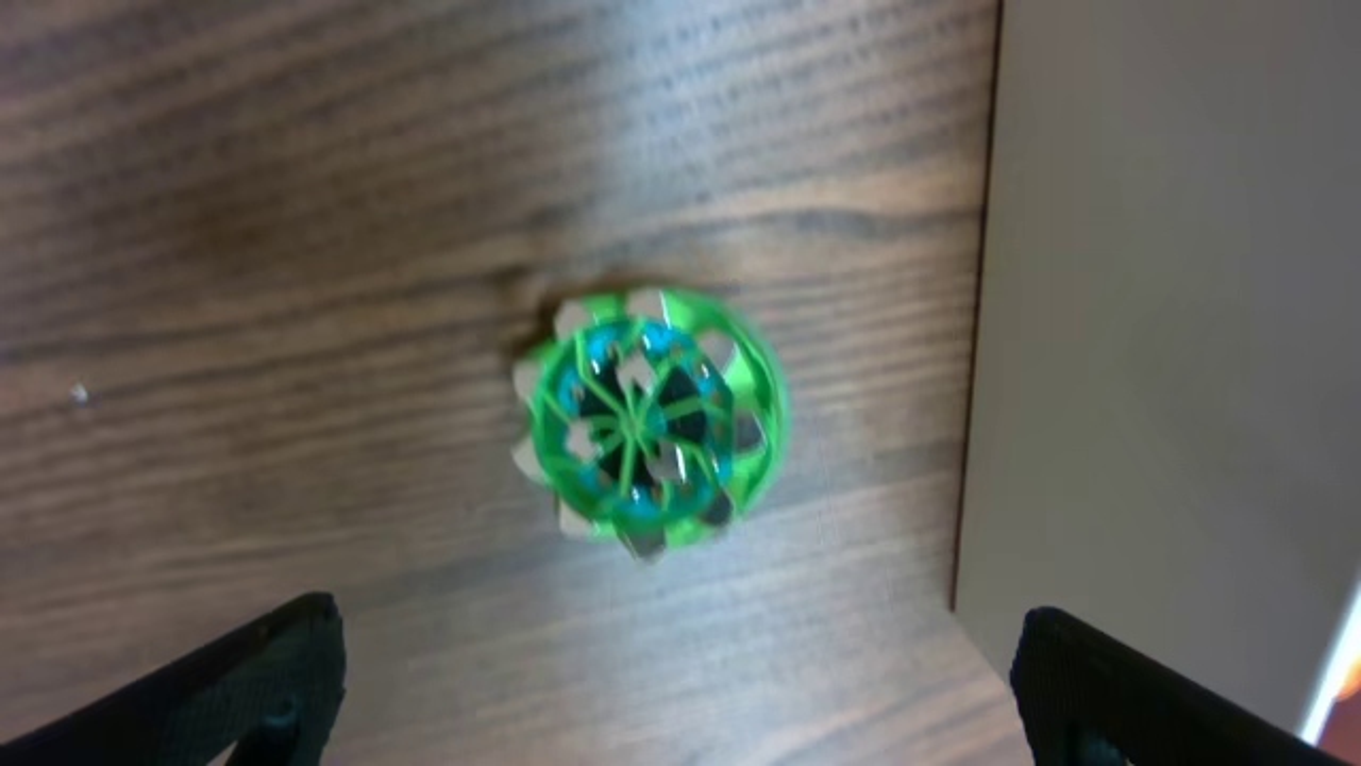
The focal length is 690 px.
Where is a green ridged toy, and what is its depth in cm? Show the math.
Pixel: (653, 394)
Edges: (650, 288), (650, 558)
Apparent size = 558 − 288 = 270 px
Actual size ≈ 5.0 cm
Depth = focal length × actual size ÷ apparent size = 690 × 5.0 ÷ 270 = 12.8 cm
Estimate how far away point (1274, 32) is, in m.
0.09
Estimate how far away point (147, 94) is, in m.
0.12
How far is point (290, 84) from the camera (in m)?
0.12
